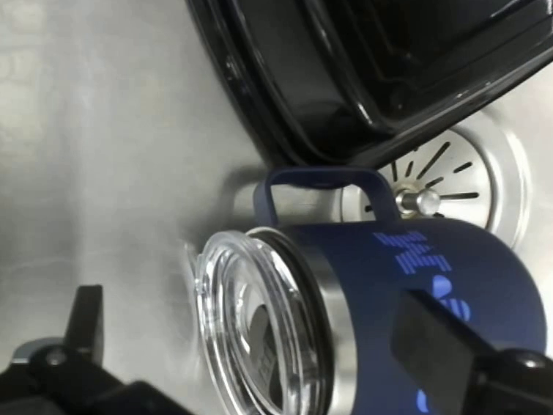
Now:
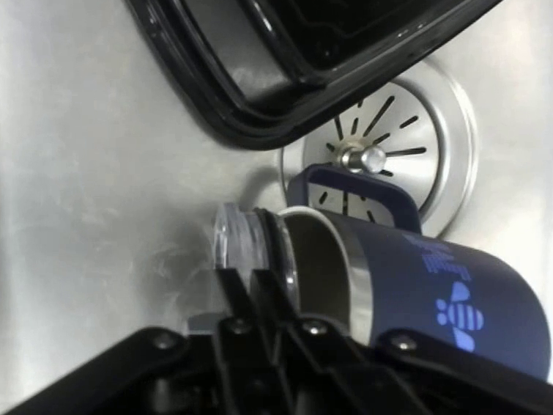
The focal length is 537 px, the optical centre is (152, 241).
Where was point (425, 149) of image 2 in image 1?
[477, 194]
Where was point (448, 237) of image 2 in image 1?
hidden
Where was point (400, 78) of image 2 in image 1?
[457, 126]
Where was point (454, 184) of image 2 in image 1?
[505, 229]
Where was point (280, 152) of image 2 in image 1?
[340, 191]
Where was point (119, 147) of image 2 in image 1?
[191, 182]
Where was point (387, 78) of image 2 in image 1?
[446, 127]
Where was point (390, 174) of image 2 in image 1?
[441, 216]
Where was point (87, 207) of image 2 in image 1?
[158, 236]
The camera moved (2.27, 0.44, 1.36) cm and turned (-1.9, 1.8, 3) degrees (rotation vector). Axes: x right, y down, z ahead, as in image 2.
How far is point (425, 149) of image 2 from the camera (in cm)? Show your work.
In image 1: (477, 194)
Lens distortion: small
Without the rotation = (477, 194) rotated by (1.9, -1.8, -3) degrees = (452, 161)
Parallax in x = 452 - 425 = 27 px
Pixels from centre = 452 - 152 = 300 px
Depth = (focal length * move right - pixels from centre * move ahead) / parallax = (537 * 2.27 - 300 * 1.36) / 27 = (1218.99 - 408) / 27 = 810.99 / 27 = 30.0 cm
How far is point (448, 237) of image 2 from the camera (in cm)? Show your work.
In image 1: hidden, so can't triangulate
Depth by eye ~ 30.3 cm
